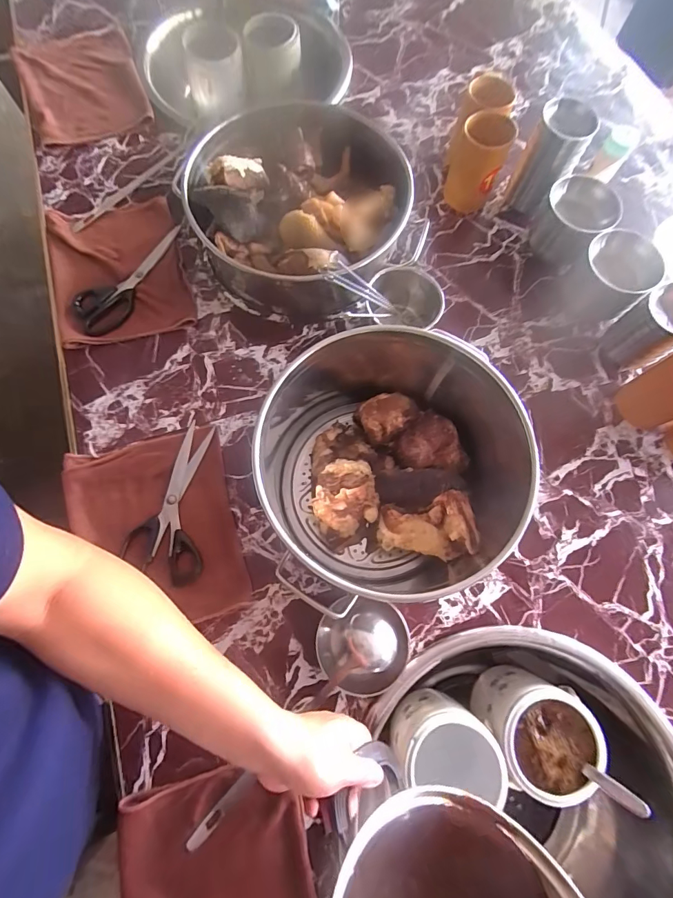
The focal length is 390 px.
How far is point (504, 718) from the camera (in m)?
0.488
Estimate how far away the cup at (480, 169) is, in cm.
70.1
